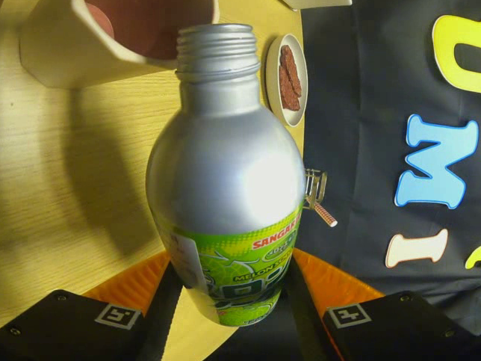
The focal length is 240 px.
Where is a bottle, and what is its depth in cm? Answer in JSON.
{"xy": [225, 163], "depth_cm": 7.4}
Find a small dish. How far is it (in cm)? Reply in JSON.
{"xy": [275, 103], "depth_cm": 42.4}
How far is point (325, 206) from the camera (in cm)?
76.1
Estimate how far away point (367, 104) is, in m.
0.646
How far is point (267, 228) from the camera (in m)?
0.081
